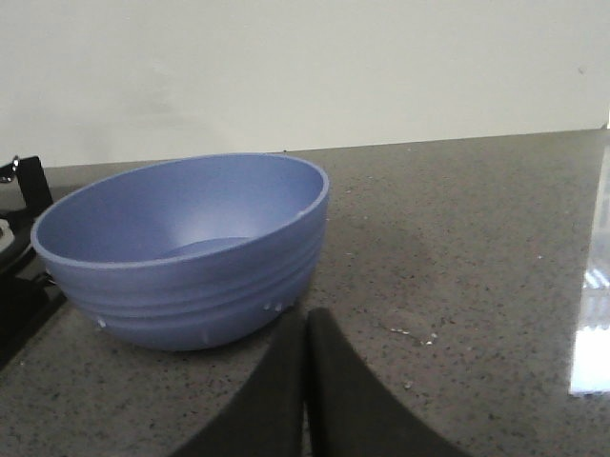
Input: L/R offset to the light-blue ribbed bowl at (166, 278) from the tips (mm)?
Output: left 55 mm
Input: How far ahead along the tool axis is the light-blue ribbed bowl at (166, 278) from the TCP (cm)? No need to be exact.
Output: roughly 6 cm
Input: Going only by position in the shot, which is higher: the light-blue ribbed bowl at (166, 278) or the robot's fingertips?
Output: the light-blue ribbed bowl at (166, 278)
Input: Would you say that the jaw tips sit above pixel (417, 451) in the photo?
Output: yes
